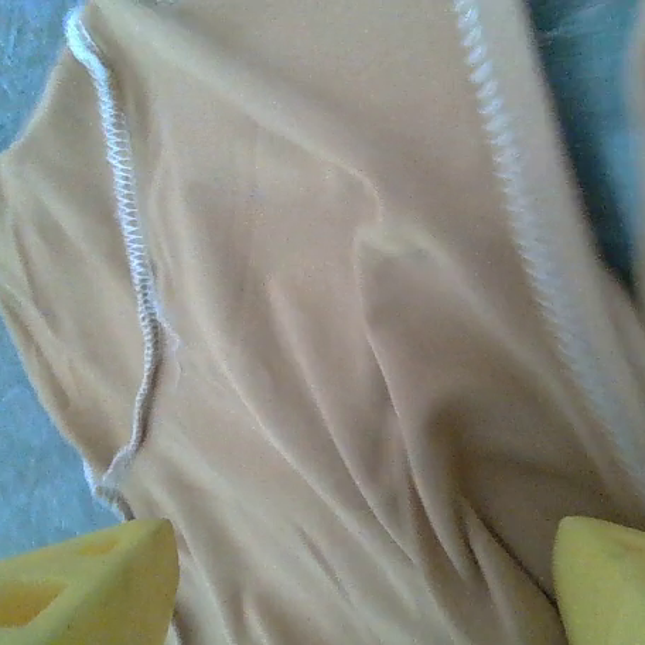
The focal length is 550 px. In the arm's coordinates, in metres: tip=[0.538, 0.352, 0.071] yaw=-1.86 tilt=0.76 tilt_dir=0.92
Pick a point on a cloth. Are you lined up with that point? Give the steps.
Cloth: at (410, 375)
Where the gripper would land, going straight down: (446, 489)
Gap right in the picture ≈ -0.010 m
Gap up in the picture ≈ 0.022 m
Picture right, in the arm's axes = (cos(yaw), sin(yaw)) = (cos(-1.86), sin(-1.86)) = (-0.285, -0.958)
Picture up, in the arm's axes = (-sin(yaw), cos(yaw)) = (0.958, -0.285)
Move = gap right × picture right + gap up × picture up = -0.010 × (-0.285, -0.958) + 0.022 × (0.958, -0.285) = (0.024, 0.003) m
Target = tip + move = (0.538, 0.352) + (0.024, 0.003) = (0.562, 0.355) m
Length of the move = √(0.024² + 0.003²) = 0.024 m
Lined up (within 0.02 m)? 0.024 ≥ 0.02, so no
